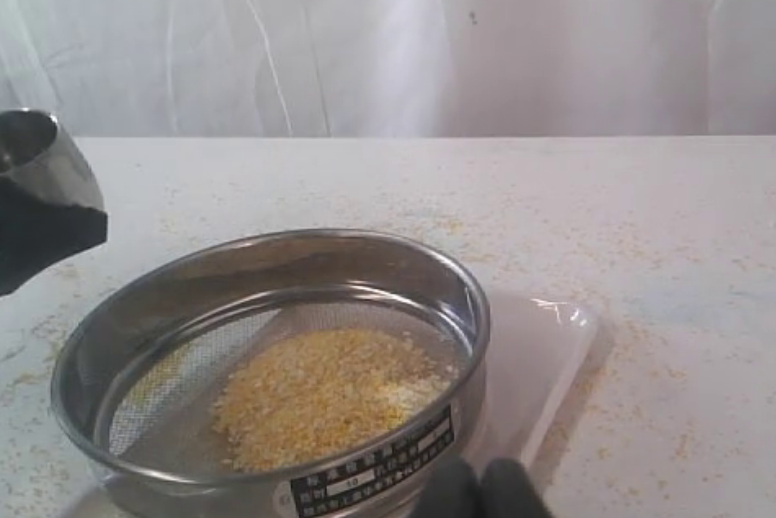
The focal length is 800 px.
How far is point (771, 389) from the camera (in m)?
0.400
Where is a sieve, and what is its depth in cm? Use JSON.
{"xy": [142, 370], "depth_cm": 43.4}
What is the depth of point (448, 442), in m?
0.348
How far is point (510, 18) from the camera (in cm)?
75.3
